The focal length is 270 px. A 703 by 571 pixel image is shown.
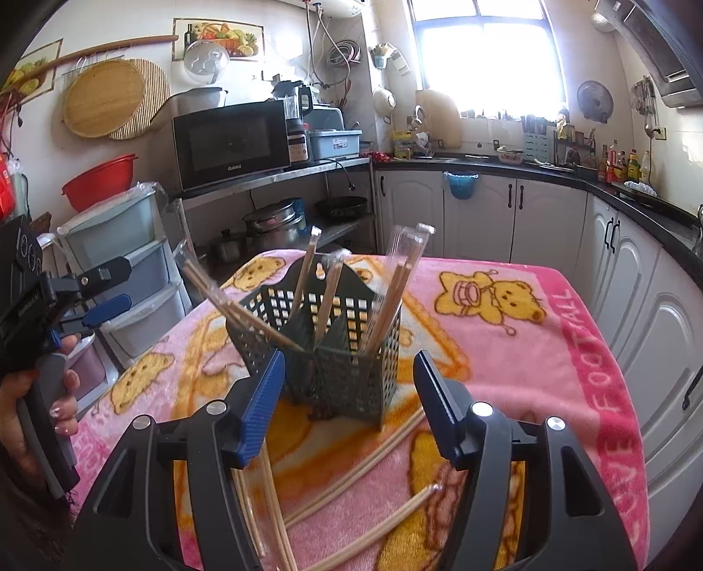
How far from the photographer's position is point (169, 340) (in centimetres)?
43.6

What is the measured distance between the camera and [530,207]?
1.120 m

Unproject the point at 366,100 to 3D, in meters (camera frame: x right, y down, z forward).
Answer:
(0.124, -1.323, 1.552)

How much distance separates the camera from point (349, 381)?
9.56 inches

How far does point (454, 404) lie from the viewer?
8.2 centimetres

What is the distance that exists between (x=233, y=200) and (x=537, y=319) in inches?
52.19

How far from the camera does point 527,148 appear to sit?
1.335 metres

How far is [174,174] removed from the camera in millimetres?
688

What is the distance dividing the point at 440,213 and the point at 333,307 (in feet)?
4.413

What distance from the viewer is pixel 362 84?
58.72 inches

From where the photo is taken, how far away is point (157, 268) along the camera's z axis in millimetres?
696

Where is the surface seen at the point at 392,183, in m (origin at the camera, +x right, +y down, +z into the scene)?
(0.259, -0.635, 1.521)

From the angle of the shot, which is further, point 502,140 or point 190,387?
point 502,140

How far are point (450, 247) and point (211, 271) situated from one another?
1289mm

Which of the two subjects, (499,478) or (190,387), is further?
(190,387)

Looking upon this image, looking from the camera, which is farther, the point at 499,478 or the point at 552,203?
the point at 552,203

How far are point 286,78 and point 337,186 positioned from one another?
82.4cm
